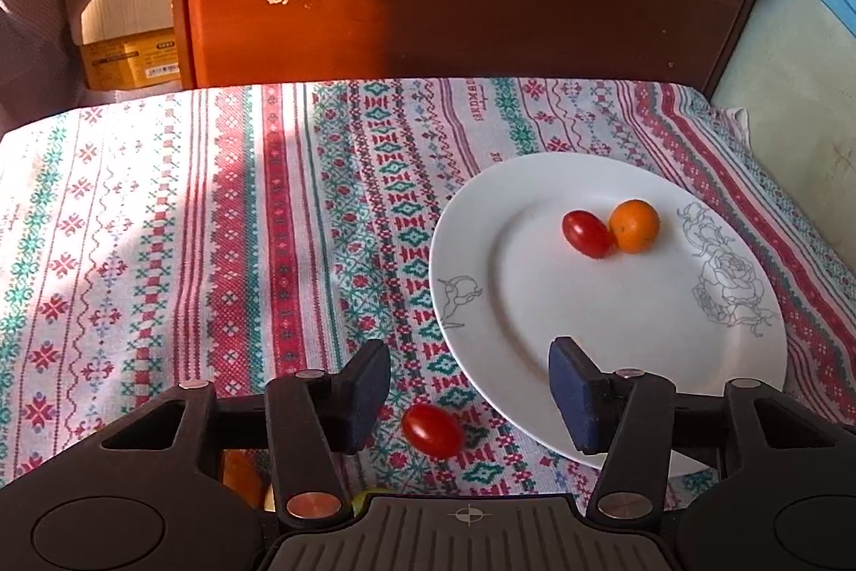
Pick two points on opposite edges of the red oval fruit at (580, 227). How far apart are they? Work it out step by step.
Physical size ≈ 3.2 cm
Edge pixels: (565, 215), (608, 251)
Size in the image = √((608 - 565)² + (251 - 215)²) = 56 px
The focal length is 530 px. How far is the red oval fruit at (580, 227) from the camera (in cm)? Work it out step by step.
Depth = focal length · physical size / size in the image = 530 · 3.2 / 56 = 30.3 cm
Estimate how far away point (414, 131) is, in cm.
33.4
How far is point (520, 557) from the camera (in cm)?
5.1
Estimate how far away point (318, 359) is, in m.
0.219
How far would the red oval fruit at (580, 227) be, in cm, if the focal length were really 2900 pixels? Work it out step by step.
Depth = focal length · physical size / size in the image = 2900 · 3.2 / 56 = 165.7 cm
